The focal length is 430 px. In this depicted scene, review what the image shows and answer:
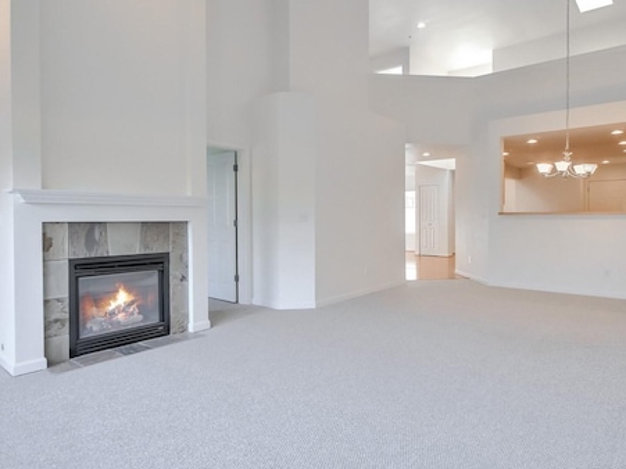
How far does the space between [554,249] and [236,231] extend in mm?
4832

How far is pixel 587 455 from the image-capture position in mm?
1995

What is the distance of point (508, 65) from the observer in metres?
9.59

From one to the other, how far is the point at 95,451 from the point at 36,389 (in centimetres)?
118

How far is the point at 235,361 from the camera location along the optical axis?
3.54 m

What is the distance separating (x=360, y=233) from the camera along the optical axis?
6.28 meters

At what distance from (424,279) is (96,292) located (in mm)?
5534

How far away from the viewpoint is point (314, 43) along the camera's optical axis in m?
6.07

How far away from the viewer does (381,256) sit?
22.1 ft

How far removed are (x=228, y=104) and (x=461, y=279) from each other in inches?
199

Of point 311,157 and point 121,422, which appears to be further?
point 311,157

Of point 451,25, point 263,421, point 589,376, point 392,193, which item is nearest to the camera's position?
point 263,421

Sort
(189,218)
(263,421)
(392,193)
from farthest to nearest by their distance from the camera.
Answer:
(392,193) > (189,218) > (263,421)

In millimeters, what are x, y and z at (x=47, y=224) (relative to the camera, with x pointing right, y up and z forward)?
(-2097, 89, 3586)

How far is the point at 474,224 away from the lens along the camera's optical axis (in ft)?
25.0

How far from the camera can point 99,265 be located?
3936mm

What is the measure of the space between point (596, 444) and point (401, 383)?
1.18m

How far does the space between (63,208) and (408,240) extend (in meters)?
12.6

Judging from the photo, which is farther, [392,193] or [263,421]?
[392,193]

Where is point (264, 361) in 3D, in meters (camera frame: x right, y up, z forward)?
(-0.38, -1.01, 3.51)

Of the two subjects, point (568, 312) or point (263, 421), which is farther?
point (568, 312)

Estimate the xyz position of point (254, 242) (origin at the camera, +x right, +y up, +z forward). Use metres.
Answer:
(-0.75, -0.09, 5.74)

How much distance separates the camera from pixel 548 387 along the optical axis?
280 cm
